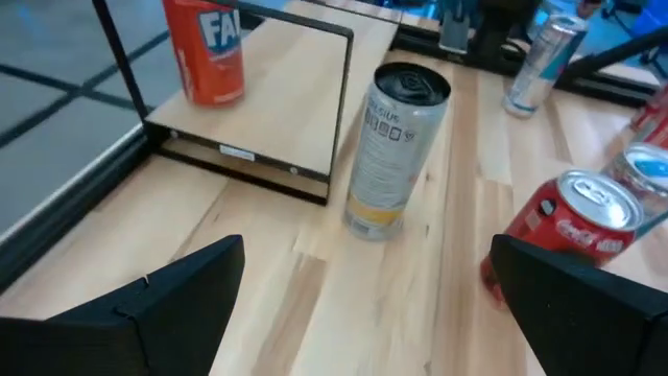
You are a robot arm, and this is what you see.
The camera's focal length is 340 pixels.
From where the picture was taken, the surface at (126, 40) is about 2067 mm away.
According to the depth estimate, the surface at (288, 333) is 261 mm from the camera.
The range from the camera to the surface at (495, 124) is 506 mm.
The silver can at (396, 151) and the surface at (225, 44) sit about 195 mm from each other.
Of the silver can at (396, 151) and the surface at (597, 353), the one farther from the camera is the silver can at (396, 151).
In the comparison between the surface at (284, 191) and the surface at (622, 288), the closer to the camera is the surface at (622, 288).
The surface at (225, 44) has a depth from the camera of 314 mm.
